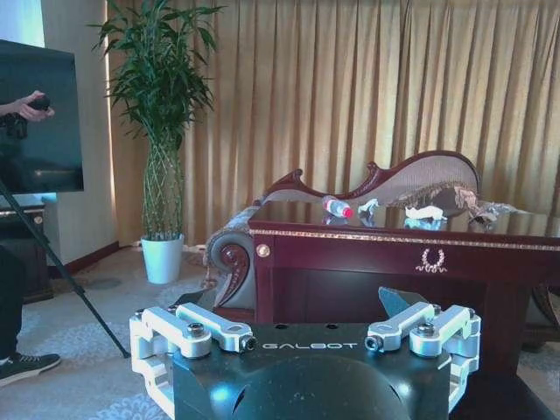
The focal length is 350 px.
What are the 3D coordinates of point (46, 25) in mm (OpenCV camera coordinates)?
(-1670, -1339, 2432)

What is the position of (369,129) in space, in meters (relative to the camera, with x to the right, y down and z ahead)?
(0.794, -0.758, 3.101)

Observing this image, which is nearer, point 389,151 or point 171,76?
point 171,76

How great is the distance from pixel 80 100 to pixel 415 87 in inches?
112.21

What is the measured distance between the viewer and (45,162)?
231.1 centimetres

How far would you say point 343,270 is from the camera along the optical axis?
1.12 metres

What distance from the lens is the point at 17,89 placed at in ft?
7.04

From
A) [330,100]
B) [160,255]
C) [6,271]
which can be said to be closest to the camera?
[6,271]

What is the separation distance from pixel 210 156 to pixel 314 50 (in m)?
1.33

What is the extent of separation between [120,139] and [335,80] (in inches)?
81.48

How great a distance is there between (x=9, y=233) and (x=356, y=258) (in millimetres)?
2149

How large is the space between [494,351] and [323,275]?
869 mm

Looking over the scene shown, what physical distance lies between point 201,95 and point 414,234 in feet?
7.53

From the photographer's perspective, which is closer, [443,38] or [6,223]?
[6,223]

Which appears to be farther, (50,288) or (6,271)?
(50,288)

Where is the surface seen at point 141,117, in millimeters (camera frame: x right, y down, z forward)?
(-1026, -705, 2509)

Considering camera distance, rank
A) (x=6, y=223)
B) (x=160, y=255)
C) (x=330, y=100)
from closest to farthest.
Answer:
(x=6, y=223) → (x=160, y=255) → (x=330, y=100)

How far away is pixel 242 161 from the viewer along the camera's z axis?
324.5 cm

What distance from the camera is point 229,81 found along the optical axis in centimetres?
312.3

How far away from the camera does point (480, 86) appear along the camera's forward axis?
2.98m

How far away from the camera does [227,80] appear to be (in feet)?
10.24

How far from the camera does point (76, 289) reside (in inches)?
57.19

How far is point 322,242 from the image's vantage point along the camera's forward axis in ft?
3.62
